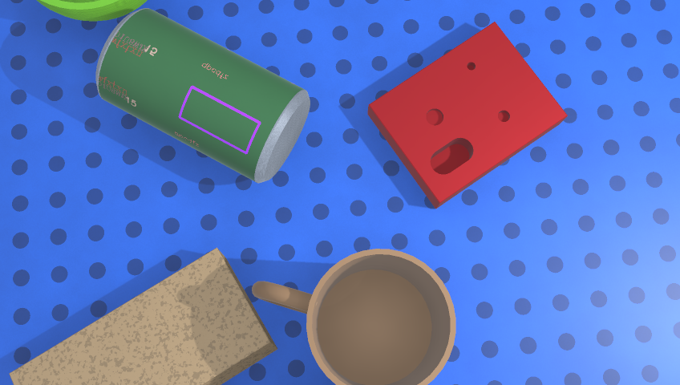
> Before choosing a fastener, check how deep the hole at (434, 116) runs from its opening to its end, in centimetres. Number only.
0.3
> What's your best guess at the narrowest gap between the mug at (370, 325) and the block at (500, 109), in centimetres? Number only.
4.8
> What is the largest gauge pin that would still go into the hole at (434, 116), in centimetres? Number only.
1.1
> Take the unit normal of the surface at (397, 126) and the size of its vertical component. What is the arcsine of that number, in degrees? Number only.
90
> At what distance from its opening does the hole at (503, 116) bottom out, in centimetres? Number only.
0.5
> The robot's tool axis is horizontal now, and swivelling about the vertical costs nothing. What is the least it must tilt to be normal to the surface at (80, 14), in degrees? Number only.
4
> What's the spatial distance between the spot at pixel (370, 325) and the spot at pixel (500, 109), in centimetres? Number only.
16.3
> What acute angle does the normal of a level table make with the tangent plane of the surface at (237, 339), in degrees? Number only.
77
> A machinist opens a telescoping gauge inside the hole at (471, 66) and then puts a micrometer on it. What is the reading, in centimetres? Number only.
0.6
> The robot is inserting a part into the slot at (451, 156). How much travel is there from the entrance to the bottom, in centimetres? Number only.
1.6
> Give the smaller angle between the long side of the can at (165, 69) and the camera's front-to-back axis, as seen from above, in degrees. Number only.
60
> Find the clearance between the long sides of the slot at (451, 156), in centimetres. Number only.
1.6
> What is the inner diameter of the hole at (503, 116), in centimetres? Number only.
0.8
